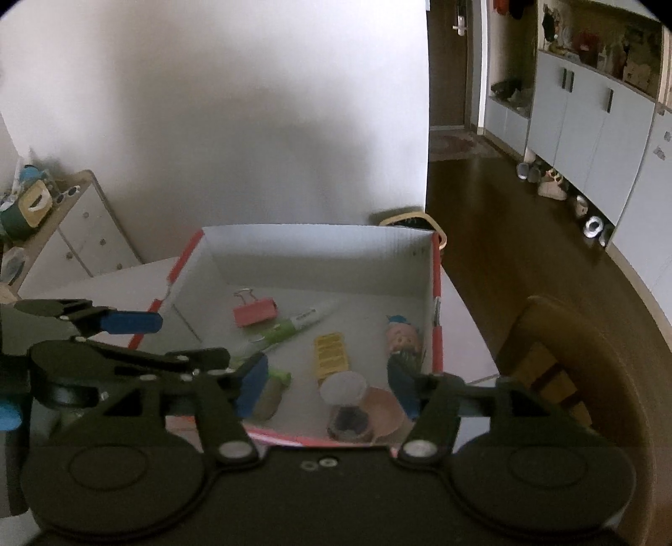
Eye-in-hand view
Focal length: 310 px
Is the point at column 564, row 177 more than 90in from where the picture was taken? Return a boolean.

false

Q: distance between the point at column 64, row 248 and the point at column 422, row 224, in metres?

about 1.302m

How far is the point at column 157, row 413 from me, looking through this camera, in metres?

about 0.070m

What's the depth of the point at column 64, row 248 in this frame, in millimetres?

about 710mm

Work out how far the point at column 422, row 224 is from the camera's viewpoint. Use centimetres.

about 119.2cm

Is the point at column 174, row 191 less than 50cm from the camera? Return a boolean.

false

